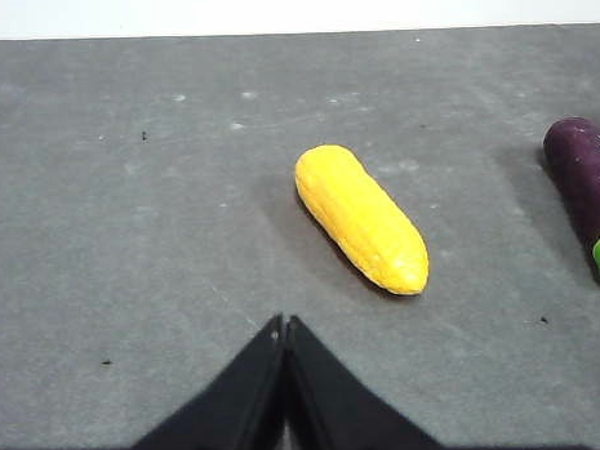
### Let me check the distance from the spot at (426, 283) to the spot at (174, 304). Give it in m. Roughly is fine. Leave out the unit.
0.14

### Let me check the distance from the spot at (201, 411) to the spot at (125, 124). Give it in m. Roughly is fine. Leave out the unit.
0.44

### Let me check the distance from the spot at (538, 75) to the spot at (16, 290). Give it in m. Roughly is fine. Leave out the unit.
0.53

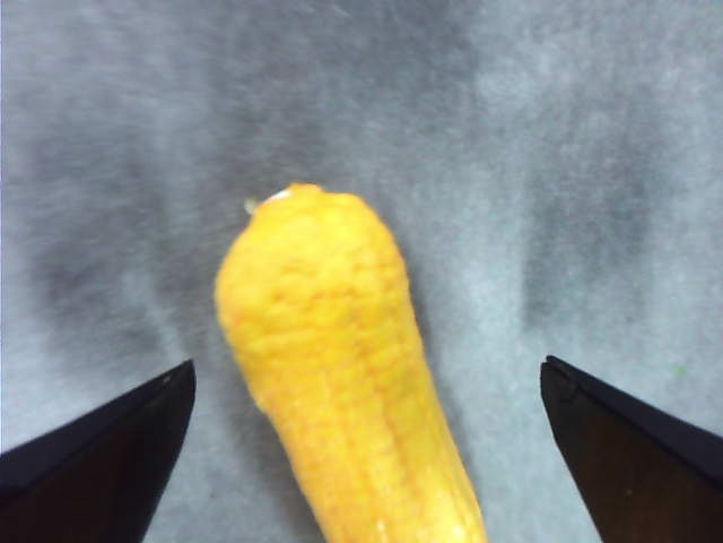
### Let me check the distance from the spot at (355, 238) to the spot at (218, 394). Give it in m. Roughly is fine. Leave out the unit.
0.07

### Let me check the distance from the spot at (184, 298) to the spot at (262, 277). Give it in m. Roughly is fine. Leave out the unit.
0.05

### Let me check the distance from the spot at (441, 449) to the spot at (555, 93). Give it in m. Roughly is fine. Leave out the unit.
0.10

